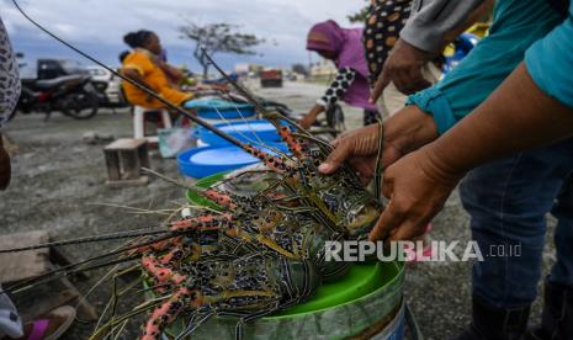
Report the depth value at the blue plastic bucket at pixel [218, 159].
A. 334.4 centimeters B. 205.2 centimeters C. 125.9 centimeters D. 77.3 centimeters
B
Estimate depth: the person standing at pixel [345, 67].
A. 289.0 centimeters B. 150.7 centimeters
A
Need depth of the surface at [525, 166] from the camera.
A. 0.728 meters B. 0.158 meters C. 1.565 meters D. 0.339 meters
C
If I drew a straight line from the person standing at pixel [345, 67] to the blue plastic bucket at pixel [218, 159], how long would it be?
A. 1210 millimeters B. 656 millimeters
A
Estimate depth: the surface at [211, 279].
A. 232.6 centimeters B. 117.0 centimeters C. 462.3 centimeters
B
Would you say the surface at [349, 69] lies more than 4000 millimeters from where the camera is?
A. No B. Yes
A
